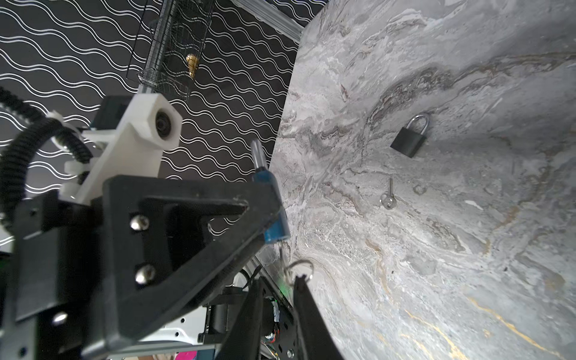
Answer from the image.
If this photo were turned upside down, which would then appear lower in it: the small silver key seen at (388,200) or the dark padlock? the dark padlock
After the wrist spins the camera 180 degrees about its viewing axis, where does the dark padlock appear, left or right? left
